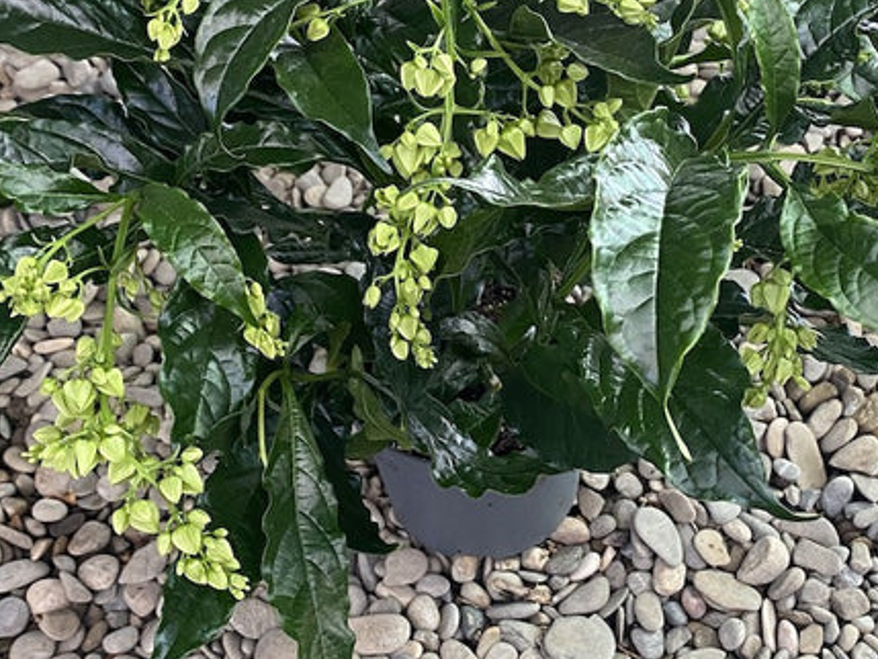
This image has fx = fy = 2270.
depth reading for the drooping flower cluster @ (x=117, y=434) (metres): 1.22
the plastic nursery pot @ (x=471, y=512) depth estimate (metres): 1.68
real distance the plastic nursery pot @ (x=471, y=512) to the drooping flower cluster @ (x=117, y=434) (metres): 0.50
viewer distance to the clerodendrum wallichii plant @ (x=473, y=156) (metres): 1.34
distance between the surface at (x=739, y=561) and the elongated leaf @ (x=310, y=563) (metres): 0.52
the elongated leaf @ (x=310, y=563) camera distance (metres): 1.38
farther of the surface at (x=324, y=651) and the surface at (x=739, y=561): surface at (x=739, y=561)
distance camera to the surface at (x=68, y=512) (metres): 1.80
